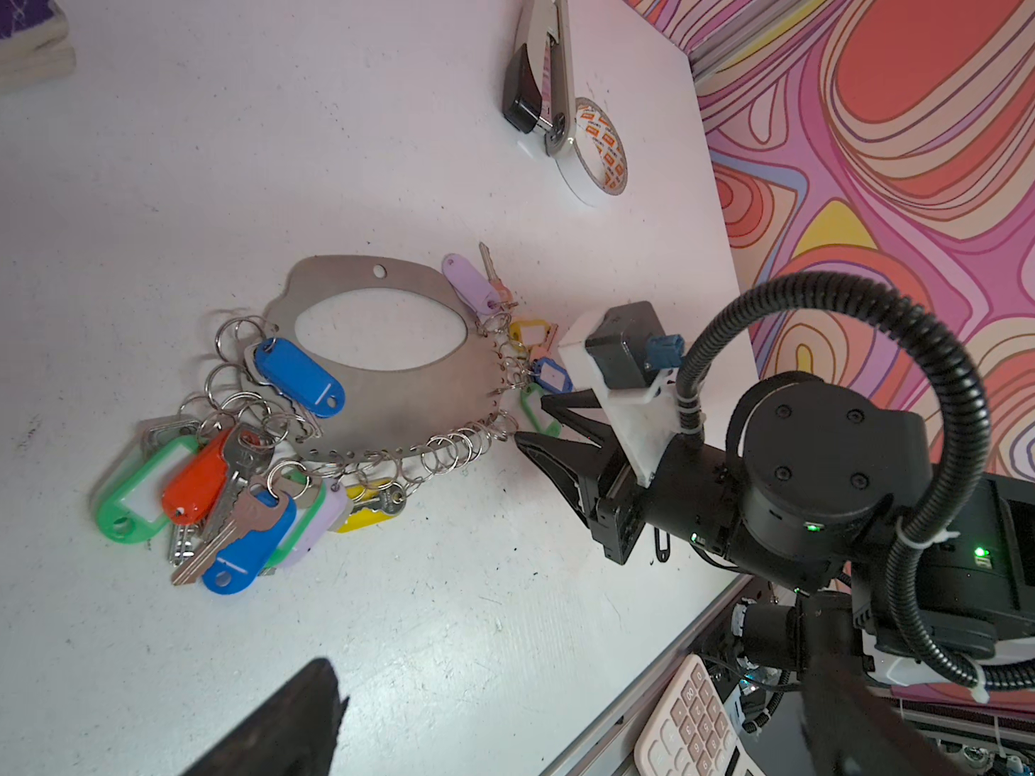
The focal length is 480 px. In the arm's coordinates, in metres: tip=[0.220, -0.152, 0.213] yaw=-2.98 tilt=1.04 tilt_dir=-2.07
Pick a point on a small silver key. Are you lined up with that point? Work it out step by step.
Small silver key: at (248, 450)
Going straight down, the gripper lands at: (260, 620)
Error right in the picture ≈ -0.019 m
Error up in the picture ≈ 0.073 m
Picture right, in the arm's axes = (cos(yaw), sin(yaw)) = (cos(-2.98), sin(-2.98)) = (-0.987, -0.161)
Picture up, in the arm's axes = (-sin(yaw), cos(yaw)) = (0.161, -0.987)
Move = error right · picture right + error up · picture up = -0.019 · (-0.987, -0.161) + 0.073 · (0.161, -0.987) = (0.031, -0.069) m
New position = tip + move = (0.220, -0.152) + (0.031, -0.069) = (0.251, -0.221) m
Length of the move = √(0.031² + (-0.069)²) = 0.076 m
Lined up (within 0.02 m)? 0.076 ≥ 0.02, so no
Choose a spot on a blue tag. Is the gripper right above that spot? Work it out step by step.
Blue tag: at (291, 370)
Going straight down, the gripper lands at: (260, 620)
Error right in the picture ≈ -0.007 m (measured in the arm's xy plane; from this camera angle, the point appears right of the landing spot)
Error up in the picture ≈ 0.114 m
Picture right, in the arm's axes = (cos(yaw), sin(yaw)) = (cos(-2.98), sin(-2.98)) = (-0.987, -0.161)
Picture up, in the arm's axes = (-sin(yaw), cos(yaw)) = (0.161, -0.987)
Move = error right · picture right + error up · picture up = -0.007 · (-0.987, -0.161) + 0.114 · (0.161, -0.987) = (0.025, -0.111) m
New position = tip + move = (0.220, -0.152) + (0.025, -0.111) = (0.245, -0.263) m
Length of the move = √(0.025² + (-0.111)²) = 0.114 m
Lined up (within 0.02 m)? 0.114 ≥ 0.02, so no
